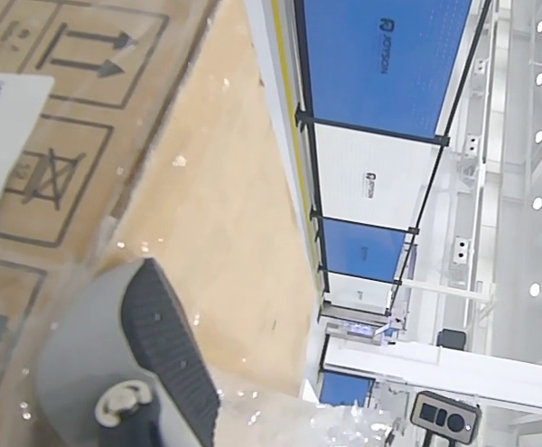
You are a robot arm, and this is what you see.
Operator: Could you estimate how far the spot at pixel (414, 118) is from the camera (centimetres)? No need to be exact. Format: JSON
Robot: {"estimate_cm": 299}
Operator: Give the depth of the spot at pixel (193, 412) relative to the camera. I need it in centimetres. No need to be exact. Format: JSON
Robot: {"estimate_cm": 9}
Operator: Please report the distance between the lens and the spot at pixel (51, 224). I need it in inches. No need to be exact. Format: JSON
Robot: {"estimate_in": 4}
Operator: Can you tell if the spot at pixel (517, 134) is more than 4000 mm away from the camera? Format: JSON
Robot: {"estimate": true}
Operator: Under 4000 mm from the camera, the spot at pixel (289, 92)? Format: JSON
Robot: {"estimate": true}
